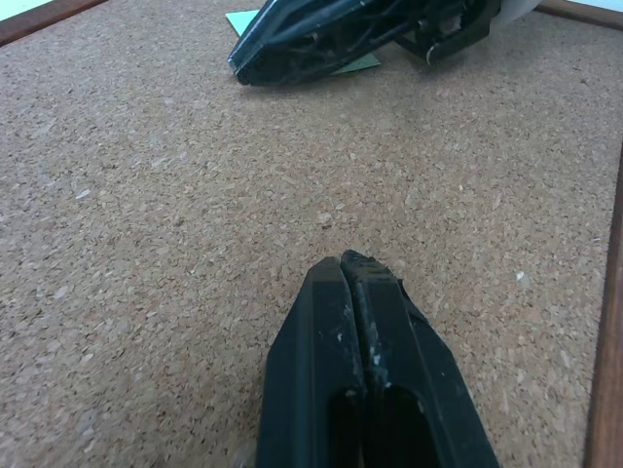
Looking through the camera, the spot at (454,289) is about 10.5 cm away.
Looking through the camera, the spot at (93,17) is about 19.7 cm away.
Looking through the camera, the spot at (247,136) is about 14.0 cm away.
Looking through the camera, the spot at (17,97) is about 15.3 cm away.
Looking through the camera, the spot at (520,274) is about 10.8 cm away.
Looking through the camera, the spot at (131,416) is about 8.3 cm away.
